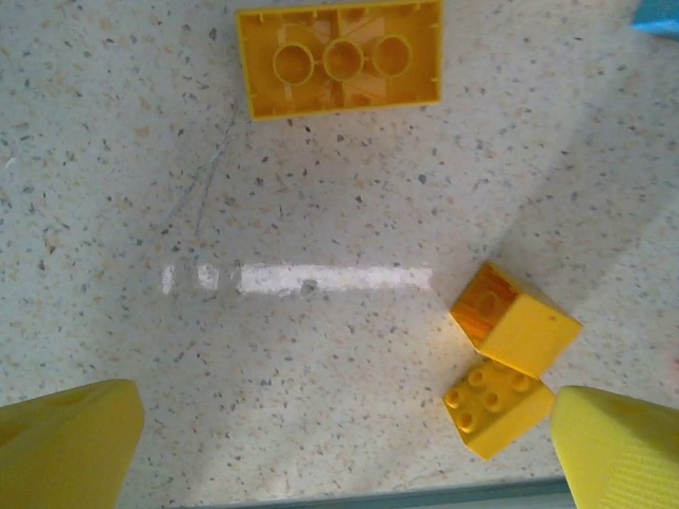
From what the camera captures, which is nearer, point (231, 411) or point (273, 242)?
point (273, 242)

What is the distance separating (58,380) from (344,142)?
16.8cm

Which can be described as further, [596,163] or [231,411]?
[231,411]

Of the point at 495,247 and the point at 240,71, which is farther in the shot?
the point at 495,247

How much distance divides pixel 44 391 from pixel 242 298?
104mm

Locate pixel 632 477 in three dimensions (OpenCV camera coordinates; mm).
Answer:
(49, 37, 68)

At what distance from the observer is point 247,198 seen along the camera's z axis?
0.545ft

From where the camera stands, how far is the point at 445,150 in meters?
0.169

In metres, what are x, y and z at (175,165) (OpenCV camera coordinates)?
(-0.063, -0.034, 0.157)

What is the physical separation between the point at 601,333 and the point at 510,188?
10.7 centimetres

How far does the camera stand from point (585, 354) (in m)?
0.227

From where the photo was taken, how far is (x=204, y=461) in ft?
0.722

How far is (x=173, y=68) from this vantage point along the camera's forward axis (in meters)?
0.144

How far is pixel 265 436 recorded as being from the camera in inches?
8.60

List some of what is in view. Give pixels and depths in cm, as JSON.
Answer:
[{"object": "upside-down yellow brick", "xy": [340, 72], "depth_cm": 13.4}]

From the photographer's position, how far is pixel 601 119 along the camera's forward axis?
17.2cm

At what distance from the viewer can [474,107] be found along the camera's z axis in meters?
0.163

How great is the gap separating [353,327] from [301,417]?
0.060 metres
